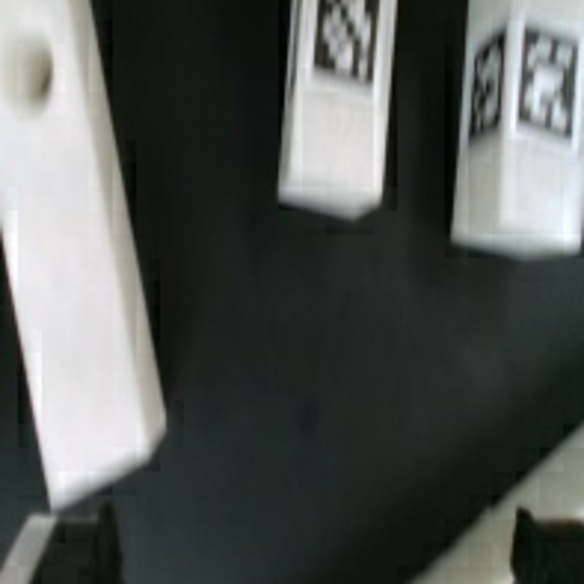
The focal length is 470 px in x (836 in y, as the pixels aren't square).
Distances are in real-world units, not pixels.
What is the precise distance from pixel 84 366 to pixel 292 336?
73mm

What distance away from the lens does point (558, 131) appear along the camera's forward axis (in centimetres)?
15.7

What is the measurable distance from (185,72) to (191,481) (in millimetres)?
86

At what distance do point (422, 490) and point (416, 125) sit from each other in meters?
0.08

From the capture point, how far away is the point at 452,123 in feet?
0.61

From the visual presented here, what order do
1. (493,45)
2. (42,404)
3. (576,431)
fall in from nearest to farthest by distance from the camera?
(42,404) < (493,45) < (576,431)

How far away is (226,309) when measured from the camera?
0.574ft

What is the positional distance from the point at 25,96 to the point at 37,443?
0.07m

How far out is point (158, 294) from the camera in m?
0.17

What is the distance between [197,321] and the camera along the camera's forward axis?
17.4cm

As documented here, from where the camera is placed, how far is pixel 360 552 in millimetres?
180

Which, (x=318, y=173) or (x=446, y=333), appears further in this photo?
(x=446, y=333)

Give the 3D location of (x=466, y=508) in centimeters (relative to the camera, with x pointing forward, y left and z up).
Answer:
(18.4, -6.8, -4.8)

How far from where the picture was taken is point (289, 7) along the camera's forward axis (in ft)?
0.59

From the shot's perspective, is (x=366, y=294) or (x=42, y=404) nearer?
(x=42, y=404)

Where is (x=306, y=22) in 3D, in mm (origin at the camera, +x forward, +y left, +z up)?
(148, -5, 48)

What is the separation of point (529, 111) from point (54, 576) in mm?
154

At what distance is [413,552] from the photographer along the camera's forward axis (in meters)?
0.18

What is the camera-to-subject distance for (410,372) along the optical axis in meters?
0.18

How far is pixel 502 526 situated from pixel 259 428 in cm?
9.4

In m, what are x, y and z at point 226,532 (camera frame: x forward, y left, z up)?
(0.174, 0.024, -0.051)

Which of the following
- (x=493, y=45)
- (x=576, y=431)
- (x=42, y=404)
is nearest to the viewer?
(x=42, y=404)

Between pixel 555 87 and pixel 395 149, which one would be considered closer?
pixel 555 87
